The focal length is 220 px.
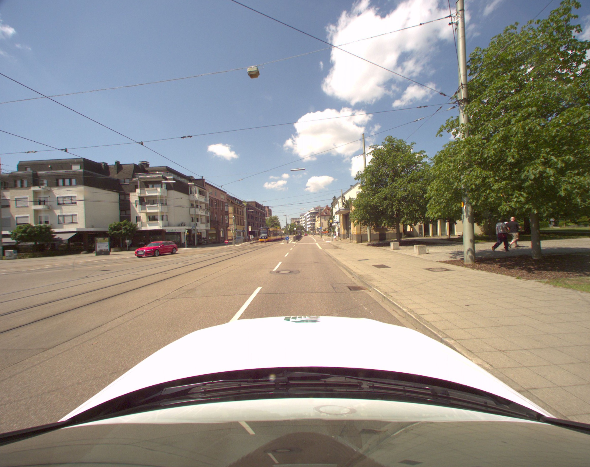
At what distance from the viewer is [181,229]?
128 feet

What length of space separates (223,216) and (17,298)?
57172mm

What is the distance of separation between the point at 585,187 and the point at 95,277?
1707cm

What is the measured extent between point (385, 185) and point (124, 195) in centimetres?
4343

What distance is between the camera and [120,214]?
39.4 meters

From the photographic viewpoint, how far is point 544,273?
6.32m

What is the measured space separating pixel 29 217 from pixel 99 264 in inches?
1183

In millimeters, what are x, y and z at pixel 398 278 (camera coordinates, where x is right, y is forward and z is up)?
(2985, 6643, -1372)

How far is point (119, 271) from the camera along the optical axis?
12118 mm

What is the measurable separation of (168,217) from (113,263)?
24.0 m

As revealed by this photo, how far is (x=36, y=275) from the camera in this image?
11683mm

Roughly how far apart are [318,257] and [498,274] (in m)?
9.23

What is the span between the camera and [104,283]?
8.53 metres

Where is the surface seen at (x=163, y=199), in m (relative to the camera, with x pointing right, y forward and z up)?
(-23.74, 38.59, 5.69)

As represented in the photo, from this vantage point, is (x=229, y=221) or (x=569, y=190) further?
(x=229, y=221)

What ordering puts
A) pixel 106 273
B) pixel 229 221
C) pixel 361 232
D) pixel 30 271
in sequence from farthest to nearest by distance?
pixel 229 221 → pixel 361 232 → pixel 30 271 → pixel 106 273

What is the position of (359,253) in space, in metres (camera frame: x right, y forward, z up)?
(4.03, 14.82, -1.42)

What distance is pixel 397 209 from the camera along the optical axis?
17553mm

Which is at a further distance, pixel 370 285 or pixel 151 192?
pixel 151 192

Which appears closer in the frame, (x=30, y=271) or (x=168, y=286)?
(x=168, y=286)

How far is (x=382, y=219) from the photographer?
1817 cm

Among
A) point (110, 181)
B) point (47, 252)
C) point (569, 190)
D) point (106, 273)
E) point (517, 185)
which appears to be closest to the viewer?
point (569, 190)

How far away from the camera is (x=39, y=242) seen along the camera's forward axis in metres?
28.7
